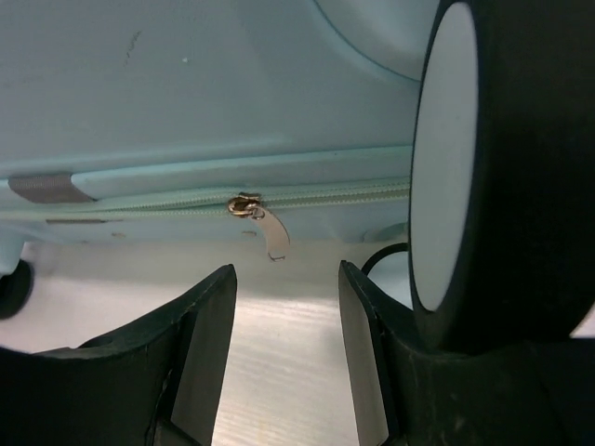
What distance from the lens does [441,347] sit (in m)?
0.063

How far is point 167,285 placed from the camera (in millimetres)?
285

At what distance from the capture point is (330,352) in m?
0.234

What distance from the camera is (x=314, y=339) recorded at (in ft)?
0.785

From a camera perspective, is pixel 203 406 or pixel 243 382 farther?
pixel 243 382

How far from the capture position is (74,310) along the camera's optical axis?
0.297 meters

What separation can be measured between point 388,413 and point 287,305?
186 millimetres

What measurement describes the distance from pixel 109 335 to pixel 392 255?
192 mm

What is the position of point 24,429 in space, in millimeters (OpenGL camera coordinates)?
(-31, -23, -41)

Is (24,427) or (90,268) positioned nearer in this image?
(24,427)

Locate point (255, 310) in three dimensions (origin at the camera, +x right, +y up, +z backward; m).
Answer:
(-0.032, -0.061, -0.258)

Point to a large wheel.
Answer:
(466, 167)

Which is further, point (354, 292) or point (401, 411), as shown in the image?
point (354, 292)

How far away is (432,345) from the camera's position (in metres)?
0.066

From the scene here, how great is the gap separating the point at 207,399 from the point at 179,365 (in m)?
0.029

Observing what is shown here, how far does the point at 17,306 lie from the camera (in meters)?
0.311

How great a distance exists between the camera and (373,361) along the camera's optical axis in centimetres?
8.1

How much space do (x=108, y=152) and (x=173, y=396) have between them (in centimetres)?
12.8
